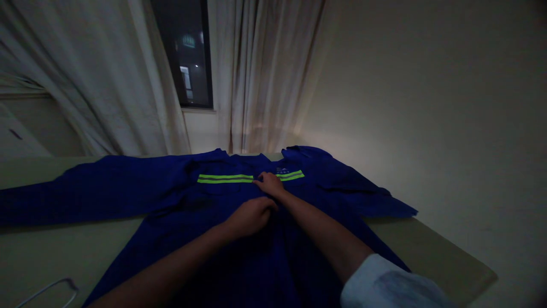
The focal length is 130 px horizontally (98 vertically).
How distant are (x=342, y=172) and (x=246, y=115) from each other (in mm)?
1036

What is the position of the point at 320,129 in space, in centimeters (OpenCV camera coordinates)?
(57.7, -31.1, 151.8)

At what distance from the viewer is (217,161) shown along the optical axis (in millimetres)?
599

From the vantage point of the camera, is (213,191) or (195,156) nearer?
(213,191)

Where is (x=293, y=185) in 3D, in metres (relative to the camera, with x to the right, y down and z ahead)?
(0.099, 0.193, 0.543)

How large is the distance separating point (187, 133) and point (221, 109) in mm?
492

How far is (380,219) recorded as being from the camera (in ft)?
1.30

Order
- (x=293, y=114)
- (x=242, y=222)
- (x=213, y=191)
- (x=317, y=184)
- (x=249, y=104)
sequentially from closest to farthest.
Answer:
(x=242, y=222)
(x=213, y=191)
(x=317, y=184)
(x=249, y=104)
(x=293, y=114)

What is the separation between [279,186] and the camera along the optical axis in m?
0.45

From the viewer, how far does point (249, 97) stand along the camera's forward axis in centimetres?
117.8

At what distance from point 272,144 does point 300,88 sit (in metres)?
0.86

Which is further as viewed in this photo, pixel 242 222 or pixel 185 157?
pixel 185 157

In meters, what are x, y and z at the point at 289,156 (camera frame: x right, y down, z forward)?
(0.108, 0.046, 0.732)

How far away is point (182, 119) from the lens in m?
1.22

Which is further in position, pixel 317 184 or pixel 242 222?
pixel 317 184

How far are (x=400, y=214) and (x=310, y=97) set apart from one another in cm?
139.0

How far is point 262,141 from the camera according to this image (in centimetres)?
161.7

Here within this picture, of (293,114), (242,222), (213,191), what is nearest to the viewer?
(242,222)

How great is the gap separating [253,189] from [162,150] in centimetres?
117.6

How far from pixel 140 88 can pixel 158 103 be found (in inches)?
5.27

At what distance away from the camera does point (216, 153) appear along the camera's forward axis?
66.8 cm

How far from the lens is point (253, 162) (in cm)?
65.1

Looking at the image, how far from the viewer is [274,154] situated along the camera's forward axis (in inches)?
68.62
